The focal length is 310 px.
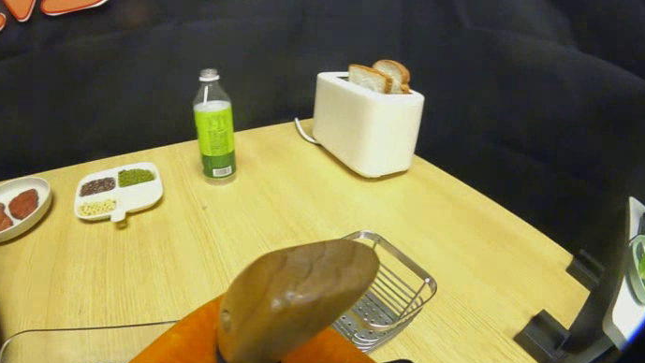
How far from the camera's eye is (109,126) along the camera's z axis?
52.8cm

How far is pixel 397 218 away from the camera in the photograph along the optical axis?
1.420 ft

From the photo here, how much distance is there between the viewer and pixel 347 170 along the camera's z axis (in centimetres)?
54.7

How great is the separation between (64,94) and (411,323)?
0.750 meters

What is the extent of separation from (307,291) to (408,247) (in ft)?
1.103

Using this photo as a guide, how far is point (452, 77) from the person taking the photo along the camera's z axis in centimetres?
77.5

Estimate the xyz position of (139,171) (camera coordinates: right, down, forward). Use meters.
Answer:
(-0.328, -0.017, 0.471)

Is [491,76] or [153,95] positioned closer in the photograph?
[153,95]

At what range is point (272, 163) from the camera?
1.821 ft

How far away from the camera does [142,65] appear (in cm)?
50.1

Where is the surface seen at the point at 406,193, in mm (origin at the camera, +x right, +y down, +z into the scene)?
(143, 23, 493)

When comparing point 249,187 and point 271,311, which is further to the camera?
point 249,187

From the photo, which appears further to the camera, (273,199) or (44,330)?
(273,199)

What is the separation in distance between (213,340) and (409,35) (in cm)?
95.9

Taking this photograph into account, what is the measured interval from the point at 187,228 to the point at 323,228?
7.31 inches

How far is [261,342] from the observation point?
0.076 meters

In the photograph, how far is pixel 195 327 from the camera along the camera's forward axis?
3.91 inches
